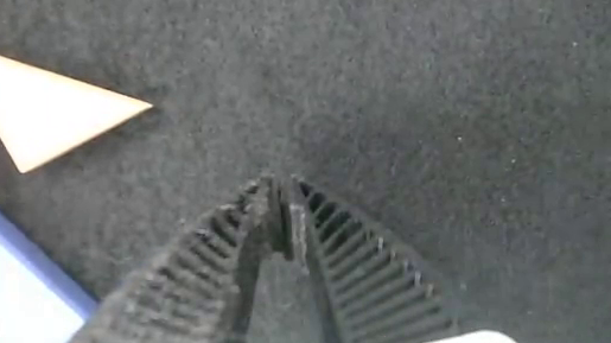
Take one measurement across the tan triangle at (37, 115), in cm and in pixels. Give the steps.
Physical size: about 2.5 cm
Endpoints: (20, 171), (51, 73)
Apparent size = sqrt((51 - 20)^2 + (171 - 73)^2) = 103 px
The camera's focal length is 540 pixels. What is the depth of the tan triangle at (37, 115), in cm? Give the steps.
Depth = focal length * physical size / apparent size = 540 * 2.5 / 103 = 13.1 cm
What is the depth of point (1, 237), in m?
0.134
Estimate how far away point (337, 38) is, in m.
0.137
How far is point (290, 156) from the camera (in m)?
0.139
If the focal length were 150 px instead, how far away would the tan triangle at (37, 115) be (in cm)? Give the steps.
Depth = focal length * physical size / apparent size = 150 * 2.5 / 103 = 3.6 cm
